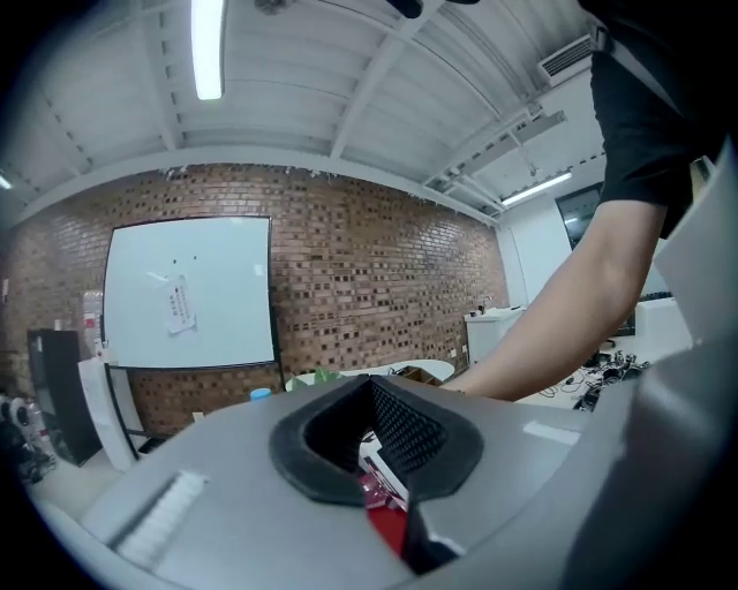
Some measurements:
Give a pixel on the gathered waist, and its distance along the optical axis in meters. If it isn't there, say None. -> None
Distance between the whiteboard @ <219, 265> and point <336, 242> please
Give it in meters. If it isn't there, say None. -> Approx. 0.94 m.
